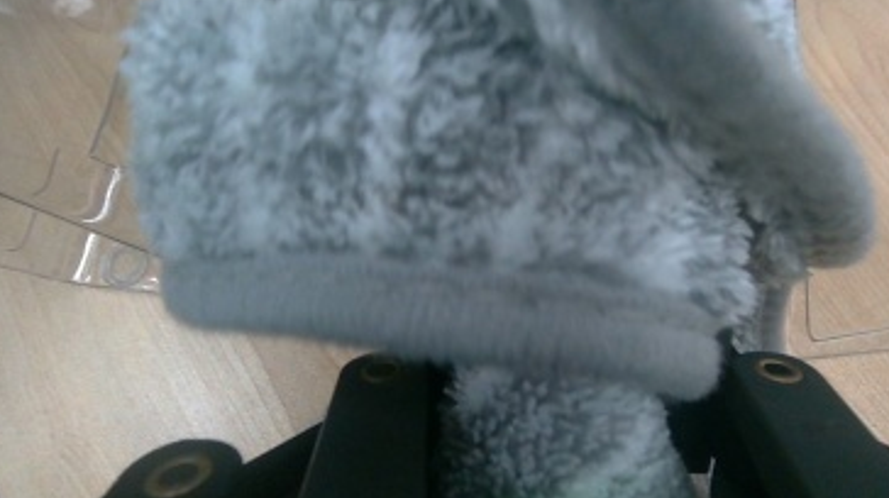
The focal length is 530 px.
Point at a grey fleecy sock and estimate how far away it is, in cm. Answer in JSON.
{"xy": [472, 206], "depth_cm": 6.6}
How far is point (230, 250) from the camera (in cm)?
6.9
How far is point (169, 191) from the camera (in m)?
0.07
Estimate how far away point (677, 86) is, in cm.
6.6
